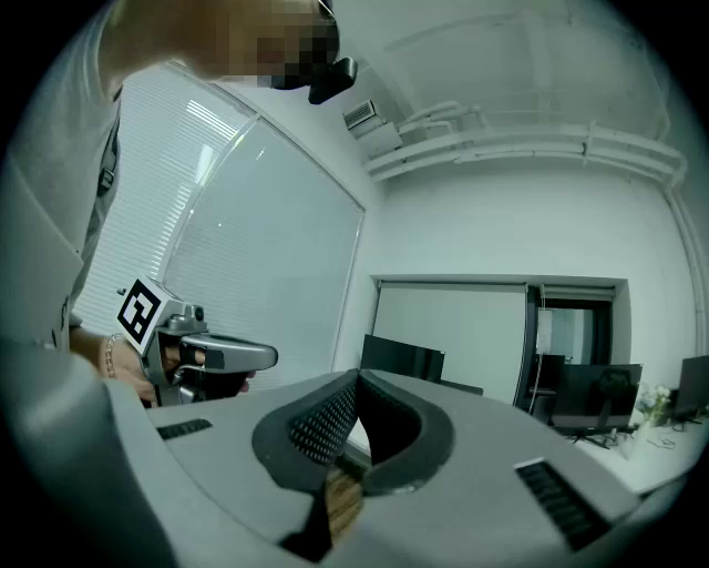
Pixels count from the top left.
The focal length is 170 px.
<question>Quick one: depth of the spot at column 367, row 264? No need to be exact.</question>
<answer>About 170 centimeters from the camera.</answer>
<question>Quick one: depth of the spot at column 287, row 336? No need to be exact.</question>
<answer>About 107 centimeters from the camera.</answer>
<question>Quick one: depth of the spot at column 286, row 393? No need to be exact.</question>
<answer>About 7 centimeters from the camera.</answer>
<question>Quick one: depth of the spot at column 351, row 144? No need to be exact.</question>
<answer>About 147 centimeters from the camera.</answer>
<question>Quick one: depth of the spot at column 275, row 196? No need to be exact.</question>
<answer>About 97 centimeters from the camera.</answer>
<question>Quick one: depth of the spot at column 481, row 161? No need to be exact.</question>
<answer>About 130 centimeters from the camera.</answer>
